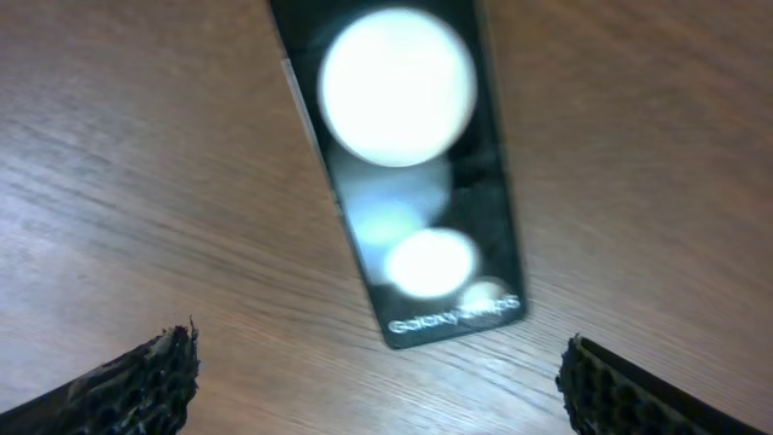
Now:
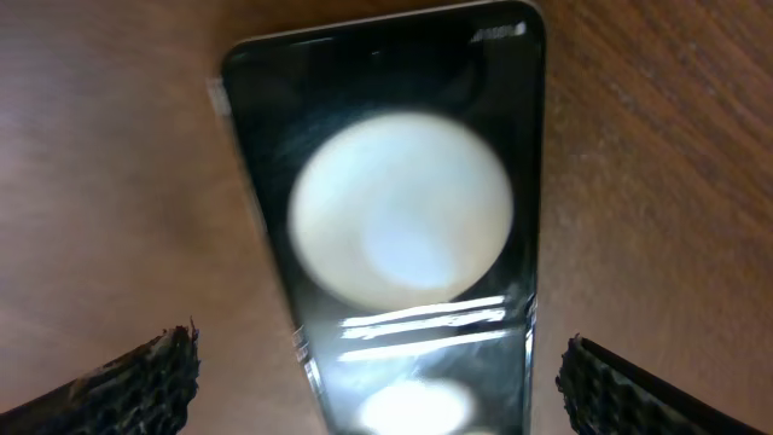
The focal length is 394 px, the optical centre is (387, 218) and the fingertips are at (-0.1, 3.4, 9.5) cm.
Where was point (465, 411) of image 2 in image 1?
[470, 262]
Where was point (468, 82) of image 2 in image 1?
out of view
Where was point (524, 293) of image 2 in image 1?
[494, 144]
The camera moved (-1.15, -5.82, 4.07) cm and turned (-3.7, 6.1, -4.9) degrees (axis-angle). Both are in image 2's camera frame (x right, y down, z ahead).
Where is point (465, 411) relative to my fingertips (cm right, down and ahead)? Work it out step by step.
Match in image 1: (470, 262)
Lens distortion: small
Corrected for the turn = (470, 262) rotated by (3.7, -6.1, 4.9) degrees = (424, 241)
Disparity in y = 241 - 411 = -170 px
Pixels from centre = 241 - 218 = 23 px
Depth = (focal length * move down - pixels from centre * move ahead) / disparity = (394 * (-5.82) - 23 * 4.07) / (-170) = (-2293.08 - 93.61) / (-170) = -2386.69 / (-170) = 14.0 cm
Right of the camera = (x - centre x) * depth / focal length = (465 - 387) * 14.0 / 394 = 2.8 cm
Down from the camera = (y - centre y) * depth / focal length = (411 - 218) * 14.0 / 394 = 6.9 cm
Offset = (right, down, depth) - fingertips = (2.8, 6.9, 14.0) - (-0.1, 3.4, 9.5) = (2.9, 3.5, 4.5) cm
Between the fingers? no
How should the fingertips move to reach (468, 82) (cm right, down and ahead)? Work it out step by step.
Match in image 1: out of view, so can't triangulate
Depth ≈ 8.9 cm
Right of the camera = (x - centre x) * depth / focal length = (468 - 387) * 8.9 / 394 = 1.8 cm
Down from the camera = (y - centre y) * depth / focal length = (82 - 218) * 8.9 / 394 = -3.1 cm
Offset = (right, down, depth) - fingertips = (1.8, -3.1, 8.9) - (-0.1, 3.4, 9.5) = (1.9, -6.5, -0.6) cm
Between the fingers? no
